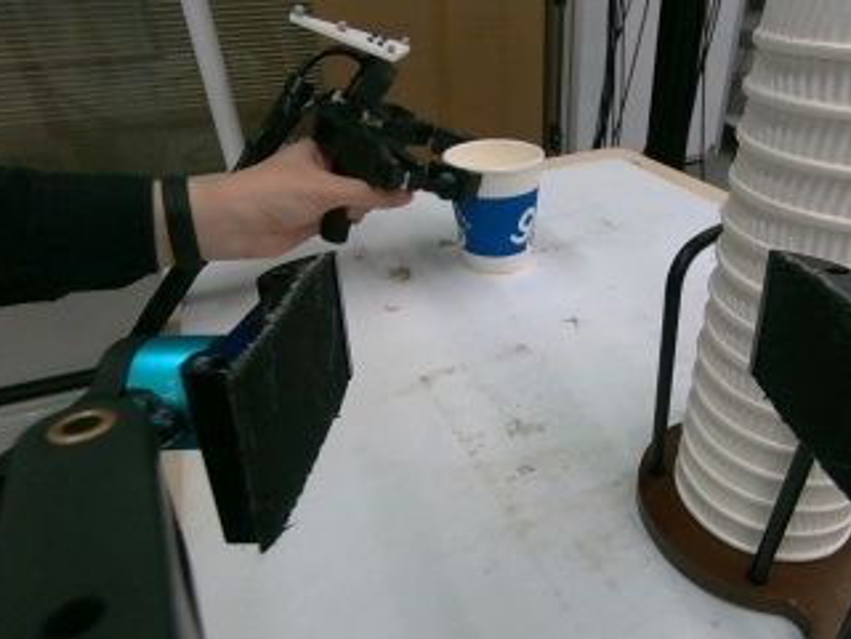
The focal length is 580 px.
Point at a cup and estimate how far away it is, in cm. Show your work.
Location: (495, 219)
Opposite edges: (493, 139), (493, 272)
Apparent size = 272 - 139 = 133 px
True size: about 11.2 cm
Distance = focal length * true size / apparent size = 580 * 11.2 / 133 = 48.8 cm
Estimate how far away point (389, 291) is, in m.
0.457
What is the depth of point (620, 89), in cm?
137.8
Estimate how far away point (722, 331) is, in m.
0.214
